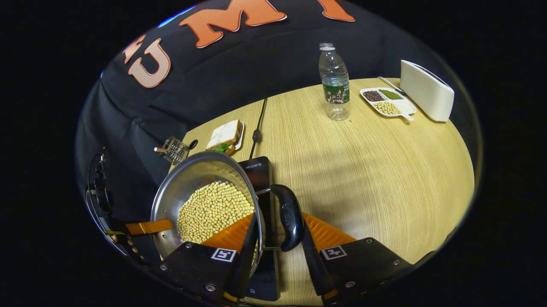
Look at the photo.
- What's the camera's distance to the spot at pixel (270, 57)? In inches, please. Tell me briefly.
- Measured from the camera, the spot at pixel (270, 57) is 14.7in away.
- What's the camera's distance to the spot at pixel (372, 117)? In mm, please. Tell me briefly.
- Looking through the camera, the spot at pixel (372, 117) is about 290mm away.
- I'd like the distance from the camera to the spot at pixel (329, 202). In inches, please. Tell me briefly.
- Looking through the camera, the spot at pixel (329, 202) is about 8.8in away.
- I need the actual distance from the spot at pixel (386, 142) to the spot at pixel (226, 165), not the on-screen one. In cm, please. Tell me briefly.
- distance from the spot at pixel (386, 142) to the spot at pixel (226, 165) is roughly 34.0cm
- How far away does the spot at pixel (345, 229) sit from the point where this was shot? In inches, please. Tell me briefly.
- The spot at pixel (345, 229) is at a depth of 7.2in.
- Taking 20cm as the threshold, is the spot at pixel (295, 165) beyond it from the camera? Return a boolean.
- true
